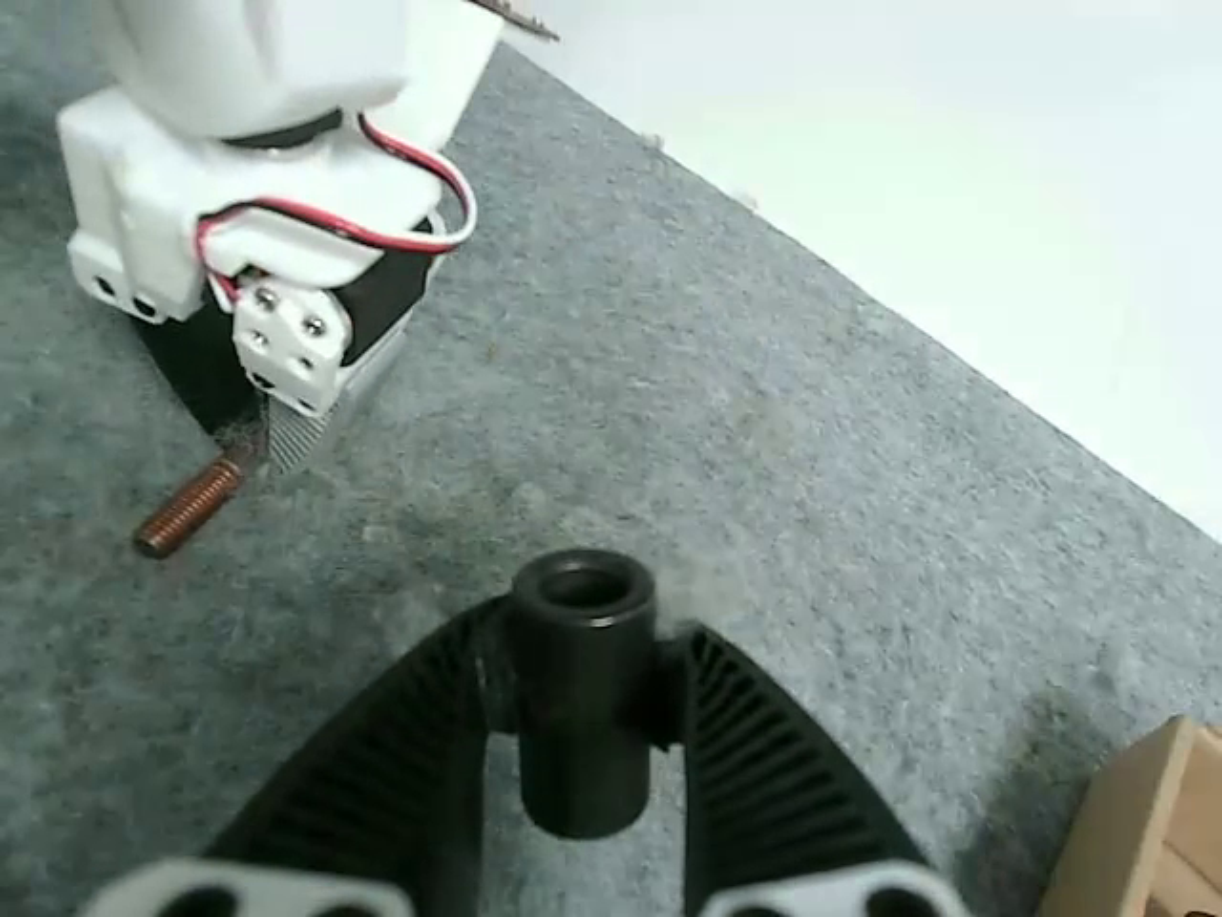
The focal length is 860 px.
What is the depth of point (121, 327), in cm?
25.0
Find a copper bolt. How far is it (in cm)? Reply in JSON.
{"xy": [201, 497], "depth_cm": 21.5}
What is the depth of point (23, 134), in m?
0.291
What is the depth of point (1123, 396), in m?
0.414
